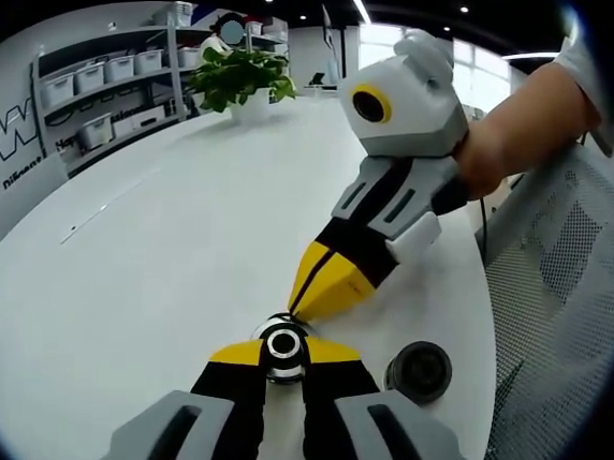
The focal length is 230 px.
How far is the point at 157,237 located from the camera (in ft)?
0.735

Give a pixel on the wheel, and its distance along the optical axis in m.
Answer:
(283, 345), 0.119 m

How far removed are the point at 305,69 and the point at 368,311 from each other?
5.162 meters

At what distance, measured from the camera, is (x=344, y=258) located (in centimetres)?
12.4

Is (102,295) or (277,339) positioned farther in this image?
(102,295)

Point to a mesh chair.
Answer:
[557,298]

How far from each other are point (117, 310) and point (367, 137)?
0.824ft

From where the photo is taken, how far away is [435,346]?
11.1cm

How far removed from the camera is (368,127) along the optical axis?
0.435ft

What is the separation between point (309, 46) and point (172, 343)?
534.1cm

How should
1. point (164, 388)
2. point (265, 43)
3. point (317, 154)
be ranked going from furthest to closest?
point (265, 43) > point (317, 154) > point (164, 388)

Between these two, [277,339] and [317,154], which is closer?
[277,339]

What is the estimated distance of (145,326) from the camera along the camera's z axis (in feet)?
0.445

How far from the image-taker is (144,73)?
4.274 ft

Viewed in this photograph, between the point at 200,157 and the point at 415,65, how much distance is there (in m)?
0.466

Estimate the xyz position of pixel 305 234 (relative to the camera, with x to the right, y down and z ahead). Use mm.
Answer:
(-2, 4, 228)

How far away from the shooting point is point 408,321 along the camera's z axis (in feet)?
0.483

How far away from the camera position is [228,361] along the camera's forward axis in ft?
0.257

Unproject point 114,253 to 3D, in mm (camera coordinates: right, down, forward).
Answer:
(-231, 26, 201)
